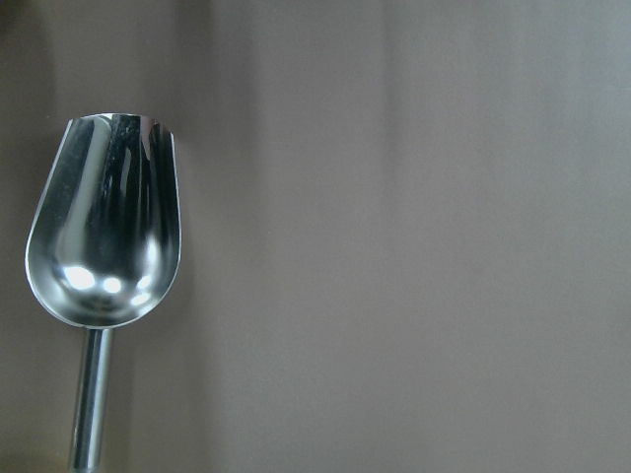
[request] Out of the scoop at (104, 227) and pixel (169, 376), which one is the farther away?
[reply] Pixel (169, 376).
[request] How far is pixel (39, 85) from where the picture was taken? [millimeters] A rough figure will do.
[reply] 316 millimeters.
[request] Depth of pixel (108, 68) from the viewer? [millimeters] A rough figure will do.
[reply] 318 millimeters.
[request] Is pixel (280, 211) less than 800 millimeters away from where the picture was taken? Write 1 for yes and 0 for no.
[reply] 1
